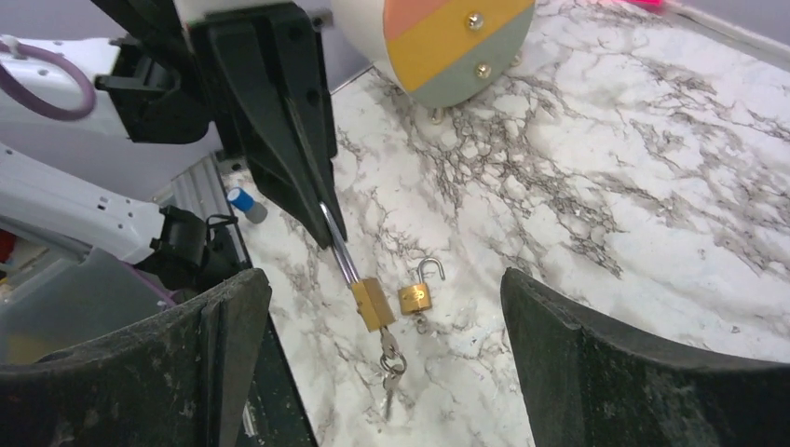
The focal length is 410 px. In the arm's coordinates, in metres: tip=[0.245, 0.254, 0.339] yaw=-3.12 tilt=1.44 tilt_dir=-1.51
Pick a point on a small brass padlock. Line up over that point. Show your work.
Small brass padlock: pixel (413, 295)
Going straight down, the gripper lands at: (491, 405)
Offset right in the picture ≈ -0.074 m
Offset up in the picture ≈ 0.125 m
Picture right, in the arm's axes = (cos(yaw), sin(yaw)) = (cos(-3.12), sin(-3.12)) = (-1.000, -0.022)
Picture up, in the arm's axes = (-sin(yaw), cos(yaw)) = (0.022, -1.000)
Move = offset right × picture right + offset up × picture up = -0.074 × (-1.000, -0.022) + 0.125 × (0.022, -1.000) = (0.077, -0.123) m
Target = tip + move = (0.245, 0.254) + (0.077, -0.123) = (0.322, 0.131) m
Distance to move = √(0.077² + (-0.123)²) = 0.145 m
Lined up before the move (within 0.02 m)? 0.145 ≥ 0.02, so no
